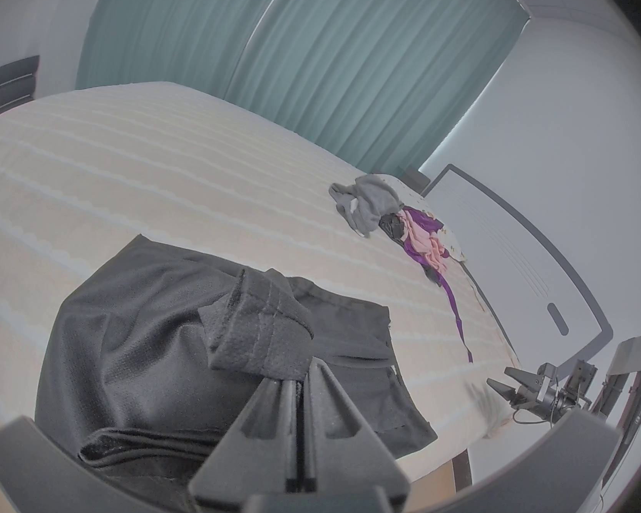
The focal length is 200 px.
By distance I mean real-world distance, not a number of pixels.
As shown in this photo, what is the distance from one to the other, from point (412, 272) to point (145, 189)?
604mm

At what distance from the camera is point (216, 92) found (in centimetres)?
109.4

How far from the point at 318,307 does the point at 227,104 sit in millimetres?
1215

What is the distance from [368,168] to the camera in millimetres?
1663

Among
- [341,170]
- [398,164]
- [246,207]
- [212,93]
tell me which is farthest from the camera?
[398,164]

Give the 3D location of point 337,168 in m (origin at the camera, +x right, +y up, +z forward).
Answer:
(0.090, 0.431, 0.937)

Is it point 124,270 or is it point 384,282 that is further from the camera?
point 384,282

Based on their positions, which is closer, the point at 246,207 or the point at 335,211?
the point at 246,207

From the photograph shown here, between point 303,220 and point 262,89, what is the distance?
4.622 feet

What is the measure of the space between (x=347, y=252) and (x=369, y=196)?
193 millimetres

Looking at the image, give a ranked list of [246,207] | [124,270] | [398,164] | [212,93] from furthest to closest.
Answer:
[398,164] → [212,93] → [246,207] → [124,270]

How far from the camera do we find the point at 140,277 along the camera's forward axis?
122 millimetres

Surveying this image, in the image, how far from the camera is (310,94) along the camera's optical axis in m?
1.20

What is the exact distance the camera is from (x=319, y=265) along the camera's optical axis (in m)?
0.31

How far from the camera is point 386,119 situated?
1.35 meters

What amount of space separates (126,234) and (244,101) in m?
1.55

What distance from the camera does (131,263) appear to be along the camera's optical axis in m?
0.12

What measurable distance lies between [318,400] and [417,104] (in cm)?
188.8

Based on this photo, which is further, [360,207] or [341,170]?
[341,170]

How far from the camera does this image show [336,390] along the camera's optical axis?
2.56 inches

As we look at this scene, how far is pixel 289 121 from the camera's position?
1.32 m

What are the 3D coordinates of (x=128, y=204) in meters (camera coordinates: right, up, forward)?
(-0.238, 0.067, 0.178)

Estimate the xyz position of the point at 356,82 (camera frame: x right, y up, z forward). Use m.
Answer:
(0.288, 1.242, 1.155)
